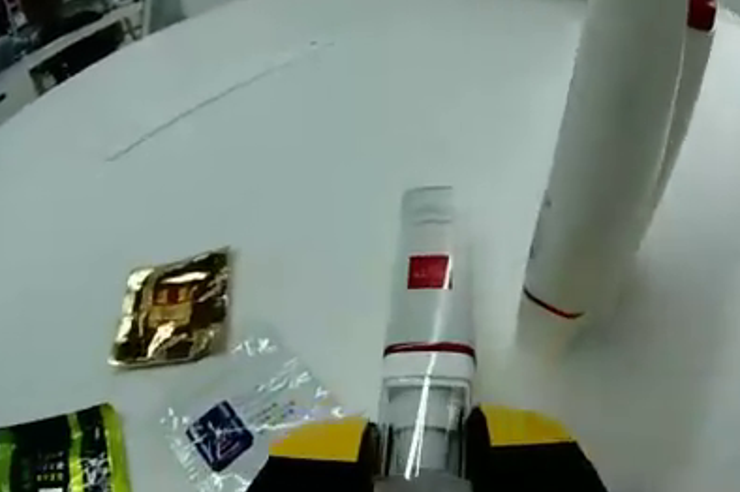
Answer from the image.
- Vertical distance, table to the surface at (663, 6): 0.128 m.
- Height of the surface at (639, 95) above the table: 0.109 m.
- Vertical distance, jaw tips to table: 0.016 m.
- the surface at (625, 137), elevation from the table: 0.098 m.
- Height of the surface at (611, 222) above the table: 0.072 m.
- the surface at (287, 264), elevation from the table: 0.000 m.
